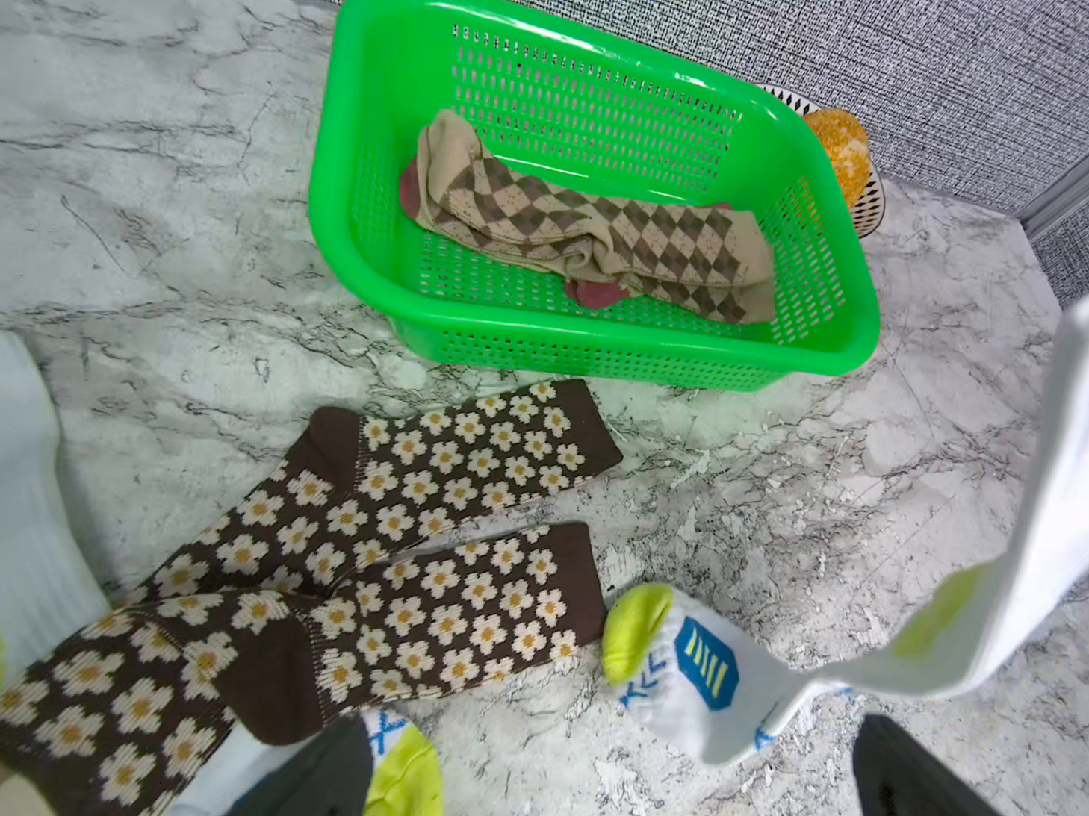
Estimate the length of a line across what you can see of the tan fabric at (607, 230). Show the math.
Actual size ≈ 29.5 cm
Endpoints: (416, 166), (773, 286)
Size in the image = √((773 - 416)² + (286 - 166)²) = 377 px
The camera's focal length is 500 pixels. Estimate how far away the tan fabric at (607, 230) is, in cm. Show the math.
Depth = focal length × actual size / size in the image = 500 × 29.5 / 377 = 39.1 cm
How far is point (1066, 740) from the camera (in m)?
0.40
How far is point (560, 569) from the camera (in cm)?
31.4
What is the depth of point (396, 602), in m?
0.28
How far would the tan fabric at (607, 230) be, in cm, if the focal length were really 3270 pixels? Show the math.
Depth = focal length × actual size / size in the image = 3270 × 29.5 / 377 = 255.9 cm
